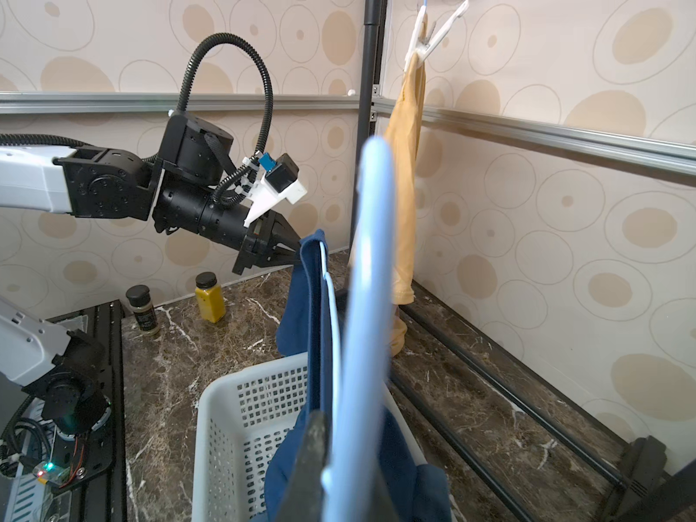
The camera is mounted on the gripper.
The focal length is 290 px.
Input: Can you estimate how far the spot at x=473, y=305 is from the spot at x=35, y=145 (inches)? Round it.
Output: 32 inches
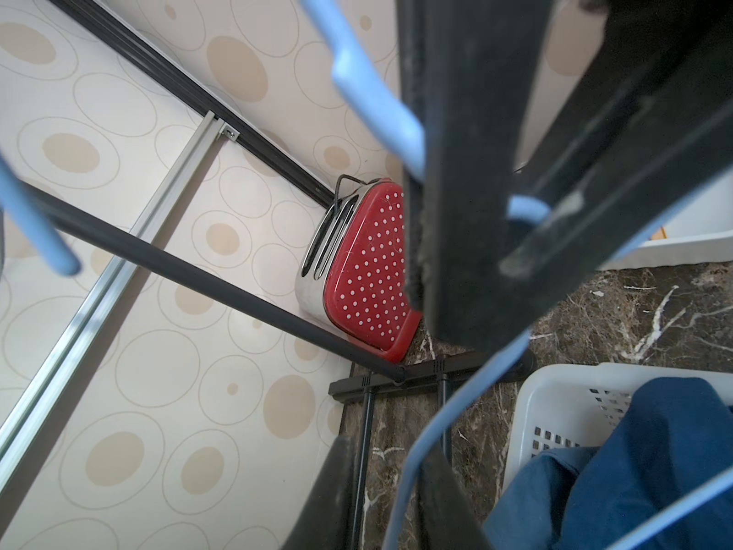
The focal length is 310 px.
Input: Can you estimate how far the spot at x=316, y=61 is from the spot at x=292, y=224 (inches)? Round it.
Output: 12 inches
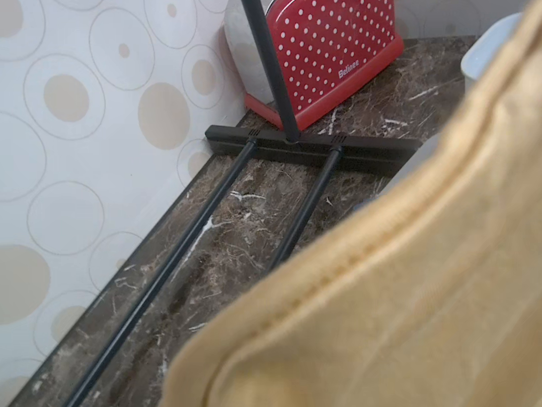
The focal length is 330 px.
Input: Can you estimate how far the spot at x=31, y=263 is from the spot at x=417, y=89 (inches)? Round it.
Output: 25 inches
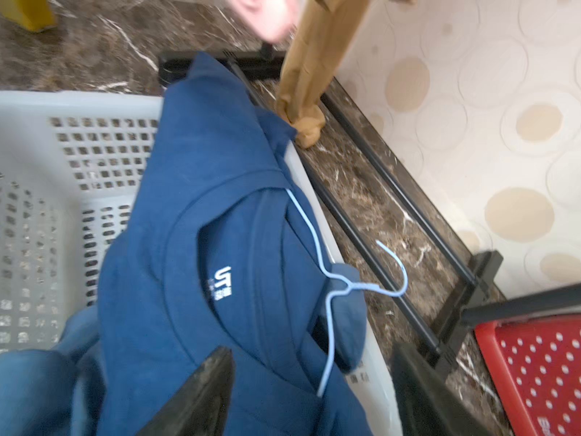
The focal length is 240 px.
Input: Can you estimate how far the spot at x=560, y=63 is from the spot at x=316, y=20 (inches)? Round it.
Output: 16 inches
